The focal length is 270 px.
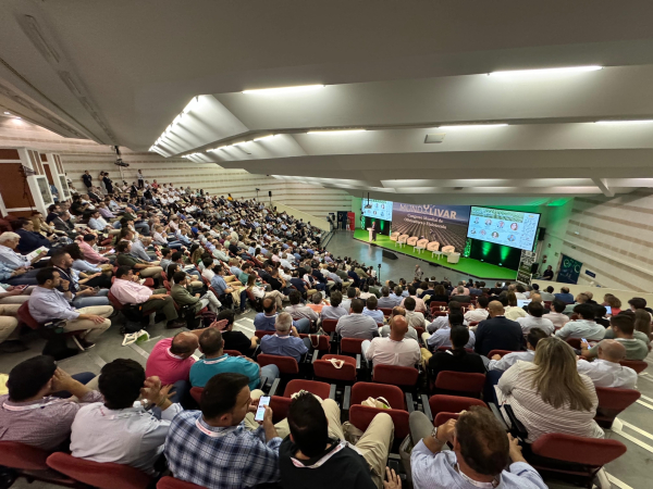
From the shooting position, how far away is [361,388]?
7.93 ft

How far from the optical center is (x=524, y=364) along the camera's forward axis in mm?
2260

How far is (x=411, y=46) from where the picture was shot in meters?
1.85

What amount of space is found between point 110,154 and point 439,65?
23.0m

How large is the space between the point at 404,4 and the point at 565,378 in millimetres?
2714

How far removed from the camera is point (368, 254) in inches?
789

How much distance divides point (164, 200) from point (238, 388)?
714 inches

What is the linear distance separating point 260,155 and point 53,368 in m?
7.22

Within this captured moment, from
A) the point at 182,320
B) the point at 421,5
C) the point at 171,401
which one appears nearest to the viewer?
the point at 421,5

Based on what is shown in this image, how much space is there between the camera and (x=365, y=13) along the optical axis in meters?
1.53

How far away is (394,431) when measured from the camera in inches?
85.7

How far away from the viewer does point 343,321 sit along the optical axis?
12.8ft

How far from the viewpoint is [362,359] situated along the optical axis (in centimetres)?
360

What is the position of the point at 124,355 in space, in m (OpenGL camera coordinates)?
(-2.63, -1.46, -3.49)

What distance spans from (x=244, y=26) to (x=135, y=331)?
424 centimetres

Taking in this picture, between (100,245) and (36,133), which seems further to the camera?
(36,133)

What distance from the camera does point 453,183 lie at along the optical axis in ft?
35.1

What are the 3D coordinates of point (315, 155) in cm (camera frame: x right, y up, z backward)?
(-26, 204, -614)

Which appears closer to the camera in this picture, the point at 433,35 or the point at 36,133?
the point at 433,35

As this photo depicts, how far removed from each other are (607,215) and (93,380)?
50.6ft

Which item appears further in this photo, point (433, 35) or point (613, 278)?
point (613, 278)

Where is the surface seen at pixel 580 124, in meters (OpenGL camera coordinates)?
(4.23, 2.00, -4.46)

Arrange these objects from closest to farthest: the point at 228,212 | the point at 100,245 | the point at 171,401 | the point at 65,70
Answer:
the point at 171,401 < the point at 65,70 < the point at 100,245 < the point at 228,212
